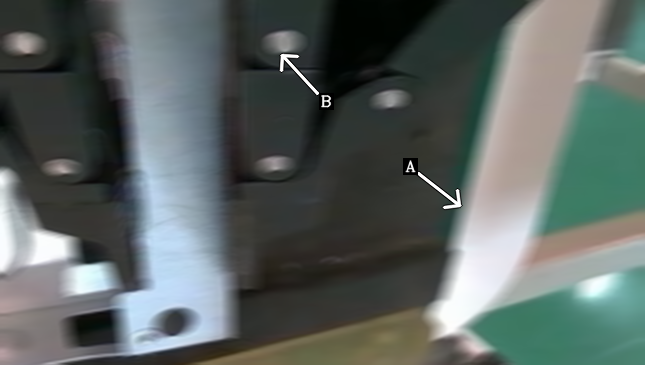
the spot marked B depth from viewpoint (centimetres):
10.0
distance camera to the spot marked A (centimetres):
28.6
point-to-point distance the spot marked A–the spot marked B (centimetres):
19.5
